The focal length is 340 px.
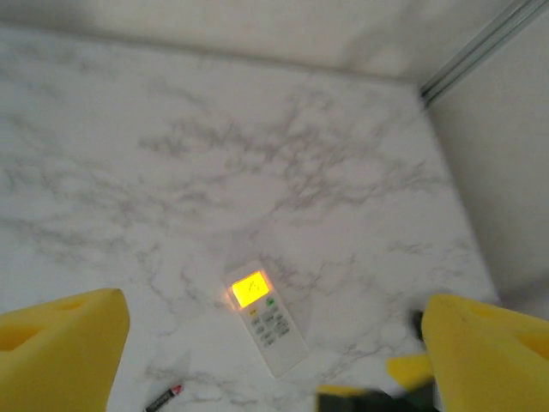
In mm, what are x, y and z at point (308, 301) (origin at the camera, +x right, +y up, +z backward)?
(46, -127, -439)

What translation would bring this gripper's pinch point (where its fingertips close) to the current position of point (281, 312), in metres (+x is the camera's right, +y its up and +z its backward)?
(0.010, -0.105, -0.324)

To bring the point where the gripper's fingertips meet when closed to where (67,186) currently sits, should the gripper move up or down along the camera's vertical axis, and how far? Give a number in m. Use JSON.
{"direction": "up", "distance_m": 0.050}

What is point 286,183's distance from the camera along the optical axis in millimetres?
498

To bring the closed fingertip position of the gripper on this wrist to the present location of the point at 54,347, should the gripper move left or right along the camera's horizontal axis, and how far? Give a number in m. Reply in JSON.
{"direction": "left", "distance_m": 0.045}

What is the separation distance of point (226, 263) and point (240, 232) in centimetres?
4.7

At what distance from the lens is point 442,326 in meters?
0.086

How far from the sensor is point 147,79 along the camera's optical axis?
1.572ft

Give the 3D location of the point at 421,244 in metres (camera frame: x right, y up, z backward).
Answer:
(0.244, -0.065, -0.550)

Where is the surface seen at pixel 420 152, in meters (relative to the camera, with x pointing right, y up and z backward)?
(0.282, 0.100, -0.640)

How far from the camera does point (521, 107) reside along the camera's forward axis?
0.587m

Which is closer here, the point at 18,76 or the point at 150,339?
the point at 150,339

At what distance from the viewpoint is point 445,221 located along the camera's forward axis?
1.943ft

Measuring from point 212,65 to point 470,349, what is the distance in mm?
543

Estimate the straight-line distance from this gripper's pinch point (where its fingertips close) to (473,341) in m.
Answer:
0.048

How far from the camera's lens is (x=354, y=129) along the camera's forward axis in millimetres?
596

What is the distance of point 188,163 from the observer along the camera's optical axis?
1.482ft

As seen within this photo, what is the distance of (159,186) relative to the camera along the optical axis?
424mm

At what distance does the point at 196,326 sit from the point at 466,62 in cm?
69.1

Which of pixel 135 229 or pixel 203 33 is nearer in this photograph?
pixel 135 229

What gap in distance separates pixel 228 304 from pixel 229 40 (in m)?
0.403

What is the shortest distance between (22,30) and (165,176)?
0.270m

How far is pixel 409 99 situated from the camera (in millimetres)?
693

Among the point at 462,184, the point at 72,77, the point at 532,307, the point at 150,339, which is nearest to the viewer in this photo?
the point at 150,339

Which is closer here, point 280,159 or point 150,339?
point 150,339

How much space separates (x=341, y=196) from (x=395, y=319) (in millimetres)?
196

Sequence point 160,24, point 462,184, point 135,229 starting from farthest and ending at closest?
point 462,184 → point 160,24 → point 135,229
